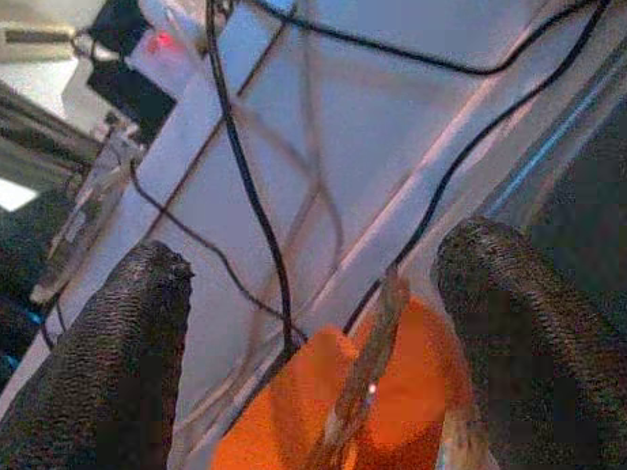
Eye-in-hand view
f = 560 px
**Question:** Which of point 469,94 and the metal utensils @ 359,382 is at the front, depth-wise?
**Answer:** The metal utensils @ 359,382.

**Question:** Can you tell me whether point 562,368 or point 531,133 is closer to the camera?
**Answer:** Point 562,368.

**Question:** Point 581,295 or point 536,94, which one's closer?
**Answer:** Point 581,295.

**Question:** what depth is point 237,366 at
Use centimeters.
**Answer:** About 52.8 cm.

